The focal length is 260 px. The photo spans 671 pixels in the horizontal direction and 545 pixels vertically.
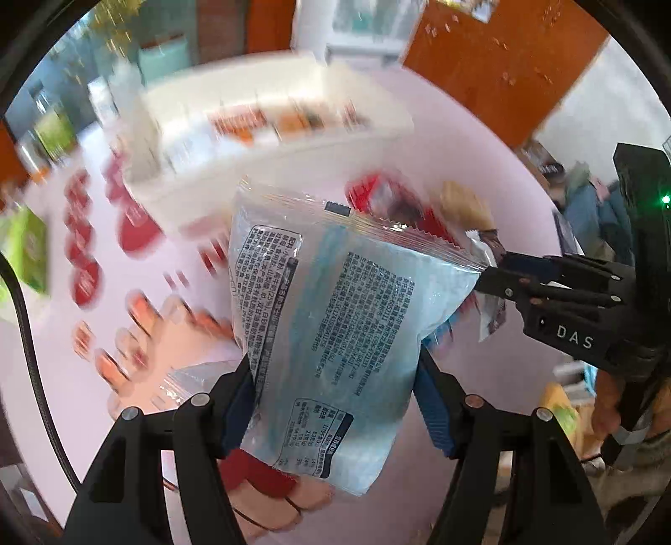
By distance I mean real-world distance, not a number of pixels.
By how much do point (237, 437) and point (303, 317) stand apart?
0.05m

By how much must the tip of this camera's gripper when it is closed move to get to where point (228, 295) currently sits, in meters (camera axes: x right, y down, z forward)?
(-0.101, -0.023, 0.104)

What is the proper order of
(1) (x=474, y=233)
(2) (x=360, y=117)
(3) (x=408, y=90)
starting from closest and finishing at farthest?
(1) (x=474, y=233) < (2) (x=360, y=117) < (3) (x=408, y=90)

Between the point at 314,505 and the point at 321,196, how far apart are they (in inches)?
13.20

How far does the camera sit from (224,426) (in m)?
0.06

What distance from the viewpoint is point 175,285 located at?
8.89 inches

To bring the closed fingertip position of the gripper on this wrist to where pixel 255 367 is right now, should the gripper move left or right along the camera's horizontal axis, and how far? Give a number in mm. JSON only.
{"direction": "left", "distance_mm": 30}

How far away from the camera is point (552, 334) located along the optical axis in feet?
0.29

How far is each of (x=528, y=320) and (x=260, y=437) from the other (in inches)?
5.41

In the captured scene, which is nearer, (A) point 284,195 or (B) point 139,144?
(A) point 284,195

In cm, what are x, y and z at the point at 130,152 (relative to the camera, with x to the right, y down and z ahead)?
(-19.1, -12.4, 16.2)

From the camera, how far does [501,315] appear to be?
18.3 cm

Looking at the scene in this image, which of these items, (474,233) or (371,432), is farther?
(474,233)

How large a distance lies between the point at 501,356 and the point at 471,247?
0.640 feet

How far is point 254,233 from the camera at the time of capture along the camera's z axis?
0.09 metres

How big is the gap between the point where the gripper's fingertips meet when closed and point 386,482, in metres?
0.18

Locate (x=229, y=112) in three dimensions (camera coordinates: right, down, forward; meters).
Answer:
(-0.169, -0.278, 0.325)

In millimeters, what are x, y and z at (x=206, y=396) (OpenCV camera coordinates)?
(-42, 37, 72)

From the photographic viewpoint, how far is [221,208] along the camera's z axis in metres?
0.25

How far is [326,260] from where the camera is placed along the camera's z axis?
0.297 feet

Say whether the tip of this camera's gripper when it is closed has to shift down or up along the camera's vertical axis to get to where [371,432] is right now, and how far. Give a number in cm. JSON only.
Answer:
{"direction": "down", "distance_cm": 2.8}

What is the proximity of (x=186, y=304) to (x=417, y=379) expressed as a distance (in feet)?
0.72

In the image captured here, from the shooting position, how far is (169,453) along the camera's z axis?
16.7cm

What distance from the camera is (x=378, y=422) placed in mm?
96

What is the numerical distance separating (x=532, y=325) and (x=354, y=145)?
0.24 metres

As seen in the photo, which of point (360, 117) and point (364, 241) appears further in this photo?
point (360, 117)

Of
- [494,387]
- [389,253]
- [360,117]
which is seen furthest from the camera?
[360,117]
